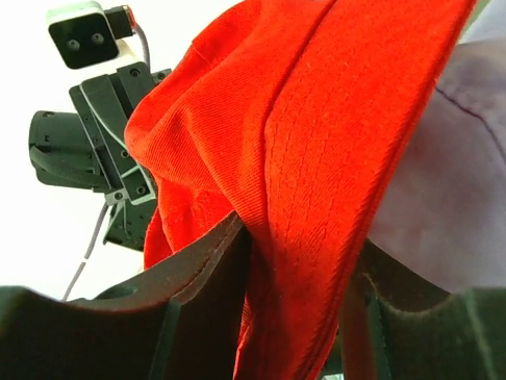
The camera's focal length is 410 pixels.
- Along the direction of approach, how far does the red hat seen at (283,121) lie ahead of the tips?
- About 0.006 m
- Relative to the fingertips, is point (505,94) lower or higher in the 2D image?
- Higher
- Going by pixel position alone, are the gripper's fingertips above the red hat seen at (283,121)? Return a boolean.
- False
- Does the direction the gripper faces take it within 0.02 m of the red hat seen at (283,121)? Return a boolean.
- False
